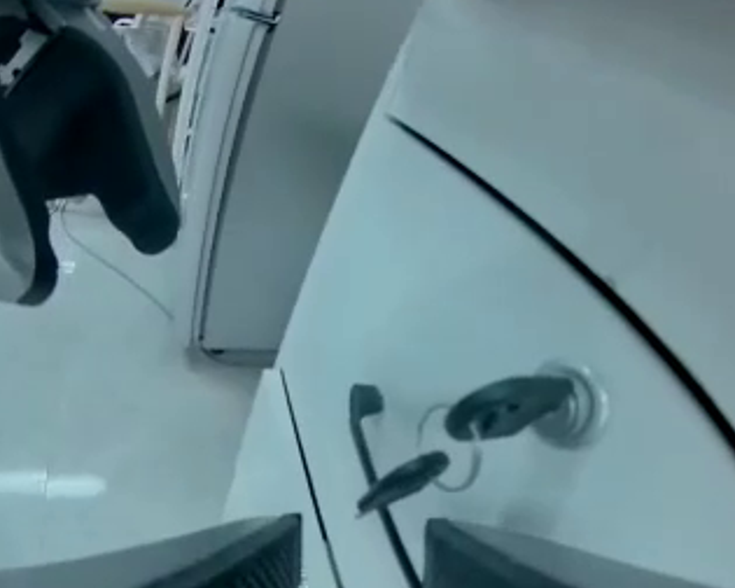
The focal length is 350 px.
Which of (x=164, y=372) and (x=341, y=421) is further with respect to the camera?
(x=164, y=372)

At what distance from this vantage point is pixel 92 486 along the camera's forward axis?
460mm

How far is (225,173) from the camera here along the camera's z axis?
1.795 feet

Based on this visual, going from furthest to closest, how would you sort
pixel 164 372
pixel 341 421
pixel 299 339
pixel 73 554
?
pixel 164 372 > pixel 73 554 > pixel 299 339 > pixel 341 421

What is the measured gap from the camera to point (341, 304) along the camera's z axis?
0.621ft

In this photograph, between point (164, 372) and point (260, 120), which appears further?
point (164, 372)

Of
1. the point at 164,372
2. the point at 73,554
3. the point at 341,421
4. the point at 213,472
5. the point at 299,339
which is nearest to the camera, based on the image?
the point at 341,421

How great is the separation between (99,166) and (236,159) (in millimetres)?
442

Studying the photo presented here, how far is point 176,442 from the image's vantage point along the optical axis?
0.60 m

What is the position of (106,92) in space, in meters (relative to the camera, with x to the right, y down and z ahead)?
(-0.113, -0.092, 0.126)

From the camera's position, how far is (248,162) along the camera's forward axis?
1.804 feet

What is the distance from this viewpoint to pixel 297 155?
57.3cm

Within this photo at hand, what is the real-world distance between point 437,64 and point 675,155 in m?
0.11

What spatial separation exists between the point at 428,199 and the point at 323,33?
48.1 cm

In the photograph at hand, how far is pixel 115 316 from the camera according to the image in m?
0.76

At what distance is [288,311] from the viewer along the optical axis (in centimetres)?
78.6

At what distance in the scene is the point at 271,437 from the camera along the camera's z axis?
0.27 metres

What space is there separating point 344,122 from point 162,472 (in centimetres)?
69.5

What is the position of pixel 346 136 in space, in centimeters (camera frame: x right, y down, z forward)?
(-3.5, -26.9, 58.3)

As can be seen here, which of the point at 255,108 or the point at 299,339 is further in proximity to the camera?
the point at 255,108

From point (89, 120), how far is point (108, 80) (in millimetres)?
20

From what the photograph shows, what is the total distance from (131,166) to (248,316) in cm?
64.7

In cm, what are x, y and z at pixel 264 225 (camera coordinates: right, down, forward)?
(-18.7, -12.9, 63.4)
